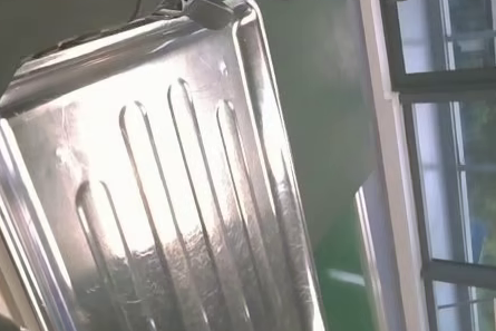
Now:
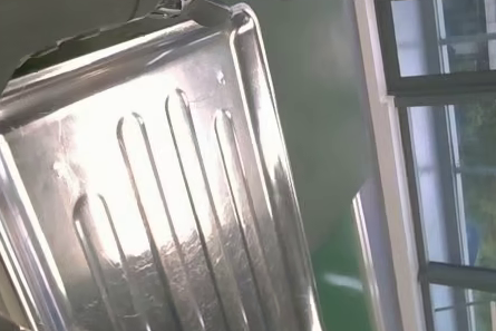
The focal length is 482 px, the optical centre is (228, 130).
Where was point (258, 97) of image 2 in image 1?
[260, 89]
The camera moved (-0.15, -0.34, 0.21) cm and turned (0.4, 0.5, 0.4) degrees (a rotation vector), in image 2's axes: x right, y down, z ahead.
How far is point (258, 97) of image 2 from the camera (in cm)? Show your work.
Same point in image 1: (260, 89)
Lens distortion: small
With the camera's turn undone = (260, 89) rotated by (-0.4, -0.5, -0.4) degrees = (255, 92)
Shift in y = 92 - 97 = -5 px, too small to triangulate
Depth ≈ 31.5 cm
